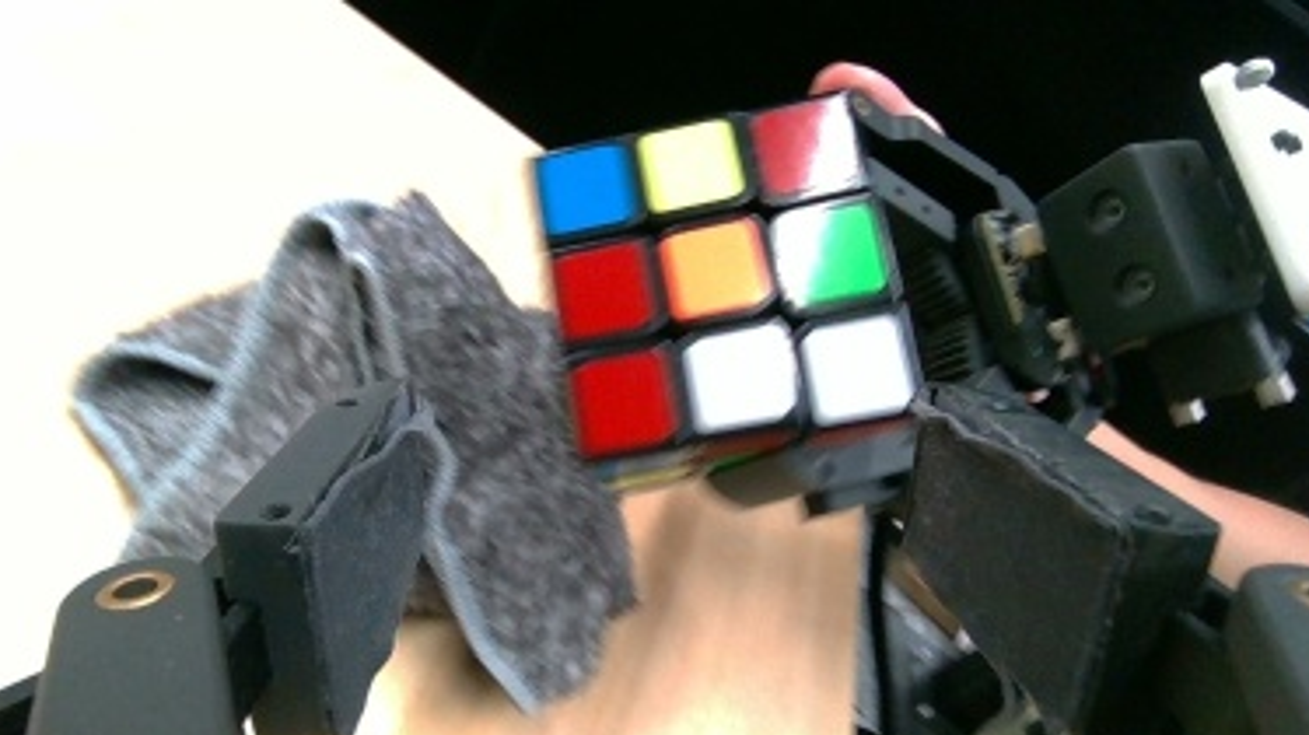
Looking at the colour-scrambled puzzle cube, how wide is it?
0.060 m.
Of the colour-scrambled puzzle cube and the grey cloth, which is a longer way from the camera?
The grey cloth.
